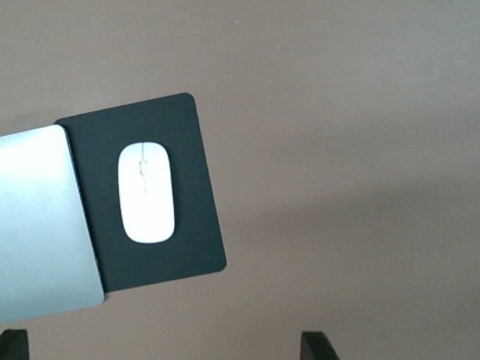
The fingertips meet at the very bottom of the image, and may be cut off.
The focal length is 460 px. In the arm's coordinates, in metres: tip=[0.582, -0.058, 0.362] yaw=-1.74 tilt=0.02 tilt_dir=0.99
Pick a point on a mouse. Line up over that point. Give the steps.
Mouse: at (145, 193)
Spot straight below the gripper: (191, 209)
Gap right in the image ≈ -0.049 m
Gap up in the image ≈ 0.021 m
Image right, in the arm's axes = (cos(yaw), sin(yaw)) = (cos(-1.74), sin(-1.74)) = (-0.168, -0.986)
Image up, in the arm's axes = (-sin(yaw), cos(yaw)) = (0.986, -0.168)
Move = gap right × image right + gap up × image up = -0.049 × (-0.168, -0.986) + 0.021 × (0.986, -0.168) = (0.029, 0.045) m
Target = tip + move = (0.582, -0.058) + (0.029, 0.045) = (0.611, -0.013) m
Distance to move = √(0.029² + 0.045²) = 0.054 m
Lined up to begin with (within 0.02 m)? 0.054 ≥ 0.02, so no
